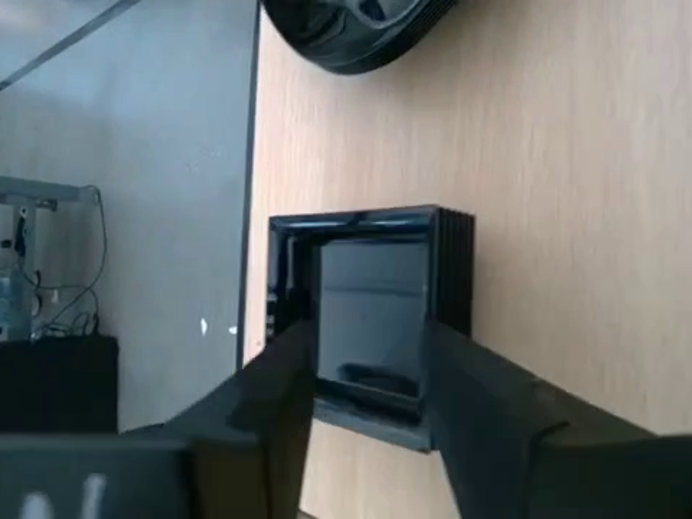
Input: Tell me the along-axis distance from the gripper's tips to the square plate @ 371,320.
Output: 2.0 cm.
